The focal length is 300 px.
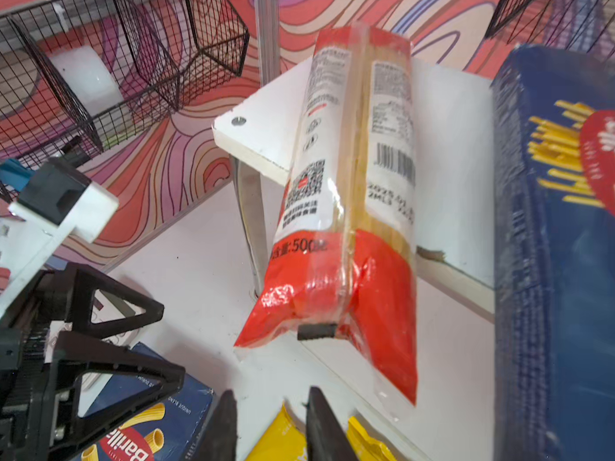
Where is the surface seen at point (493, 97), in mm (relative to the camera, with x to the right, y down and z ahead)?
(142, -97, 256)

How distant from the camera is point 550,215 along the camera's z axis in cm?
14.5

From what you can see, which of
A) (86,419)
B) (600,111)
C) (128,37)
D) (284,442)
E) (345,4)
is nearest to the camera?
(86,419)

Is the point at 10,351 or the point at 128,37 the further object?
the point at 128,37

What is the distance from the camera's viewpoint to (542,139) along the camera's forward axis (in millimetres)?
178

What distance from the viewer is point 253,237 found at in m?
0.343

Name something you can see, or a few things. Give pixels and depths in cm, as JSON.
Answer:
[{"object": "narrow box", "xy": [602, 246], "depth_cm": 13.2}]

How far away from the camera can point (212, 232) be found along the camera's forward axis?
1.987 ft

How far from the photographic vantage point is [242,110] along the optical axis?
25.1 centimetres

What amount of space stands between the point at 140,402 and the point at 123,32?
0.480 meters

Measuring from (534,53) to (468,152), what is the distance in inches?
3.19

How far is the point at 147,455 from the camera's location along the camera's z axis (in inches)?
12.76

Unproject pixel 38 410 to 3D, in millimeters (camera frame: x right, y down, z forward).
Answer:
(-132, 83, 127)

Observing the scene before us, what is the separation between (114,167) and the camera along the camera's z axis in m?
0.518

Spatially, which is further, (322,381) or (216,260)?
(216,260)

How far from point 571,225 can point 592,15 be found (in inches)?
14.99

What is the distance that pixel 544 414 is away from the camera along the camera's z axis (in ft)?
0.326

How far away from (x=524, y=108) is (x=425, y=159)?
5.6cm
